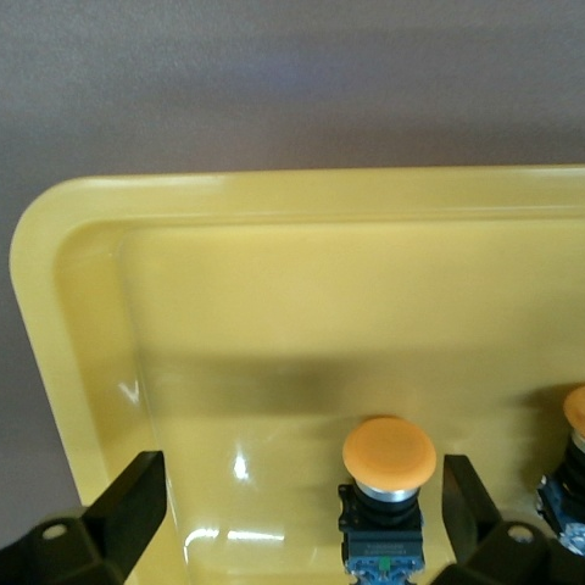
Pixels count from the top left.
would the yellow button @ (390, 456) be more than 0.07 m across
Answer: No.
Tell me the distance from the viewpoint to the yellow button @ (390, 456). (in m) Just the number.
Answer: 0.195
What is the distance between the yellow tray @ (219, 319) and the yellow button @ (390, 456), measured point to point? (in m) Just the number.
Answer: 0.090
